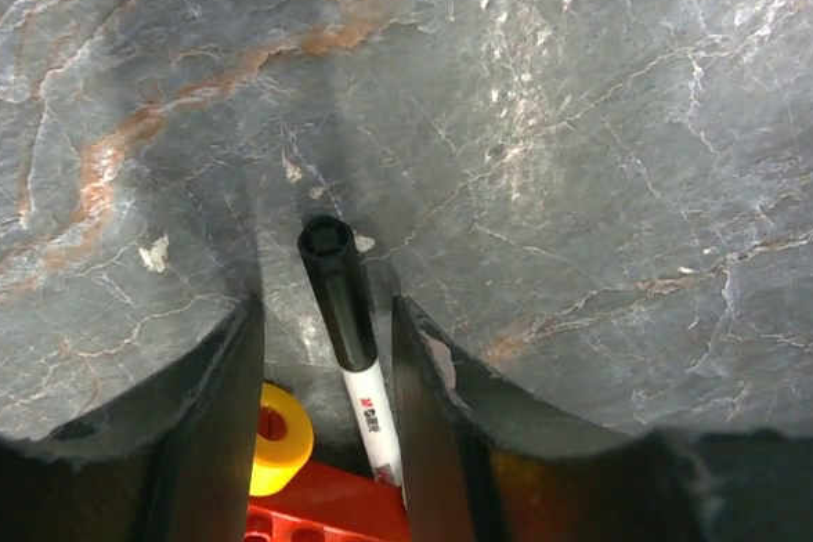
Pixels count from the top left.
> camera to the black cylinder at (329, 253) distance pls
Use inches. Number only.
5.2
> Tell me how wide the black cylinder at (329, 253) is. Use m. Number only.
0.012
